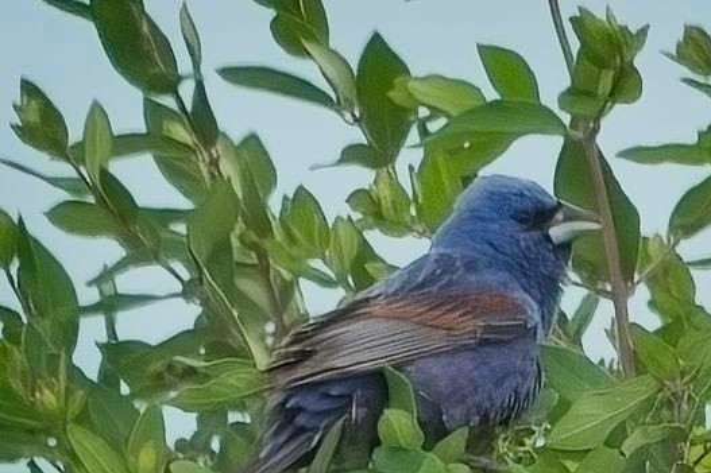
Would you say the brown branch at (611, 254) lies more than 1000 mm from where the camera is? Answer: No.
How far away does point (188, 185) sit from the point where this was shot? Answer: 868 mm.
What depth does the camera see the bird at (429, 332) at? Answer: 1022 mm.
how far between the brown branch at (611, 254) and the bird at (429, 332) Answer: 215 mm.
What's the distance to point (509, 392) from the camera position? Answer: 1021 mm.
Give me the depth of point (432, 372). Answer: 1020 mm.
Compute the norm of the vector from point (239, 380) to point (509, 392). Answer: 238 mm.
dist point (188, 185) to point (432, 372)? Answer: 175 mm.
